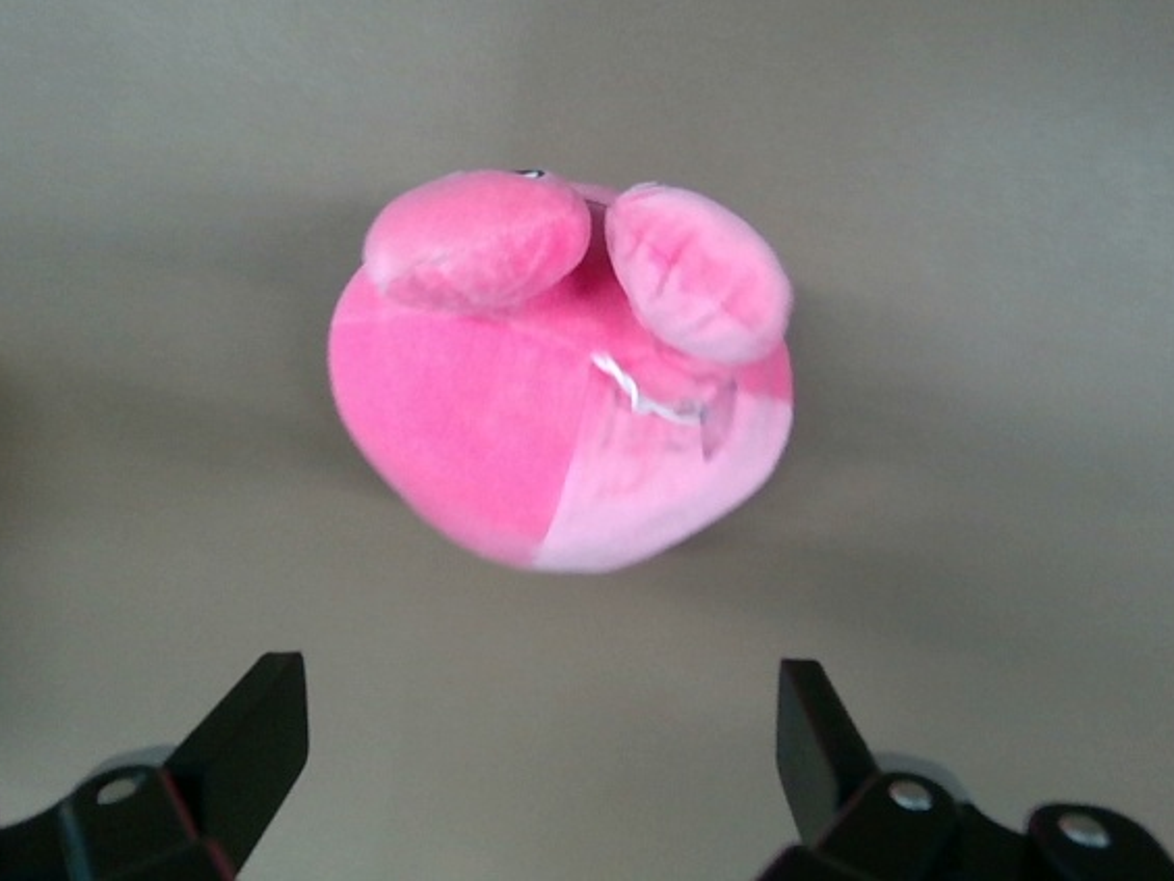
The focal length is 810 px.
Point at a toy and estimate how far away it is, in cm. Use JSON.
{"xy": [564, 370], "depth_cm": 24.5}
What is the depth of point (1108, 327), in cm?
38.6
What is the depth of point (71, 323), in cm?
39.2
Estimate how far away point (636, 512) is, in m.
0.274
